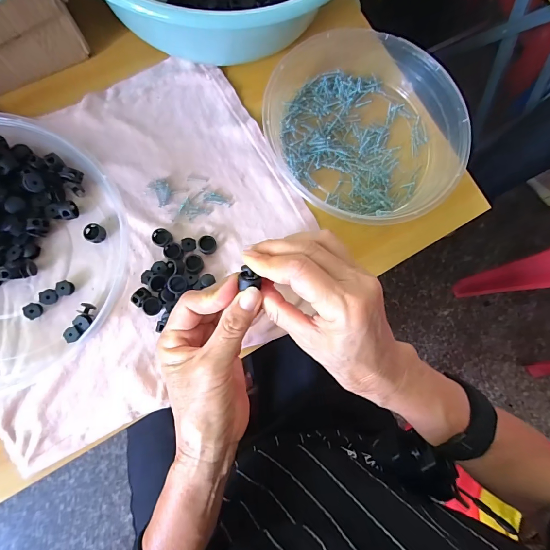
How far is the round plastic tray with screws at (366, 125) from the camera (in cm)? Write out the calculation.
Endpoints: (262, 125), (471, 125)
Physical size ≈ 21.4 cm
Apparent size = 471 − 262 = 209 px
Focal length ≈ 320 px
Distance = focal length × physical size ÷ apparent size = 320 × 21.4 ÷ 209 = 32.8 cm
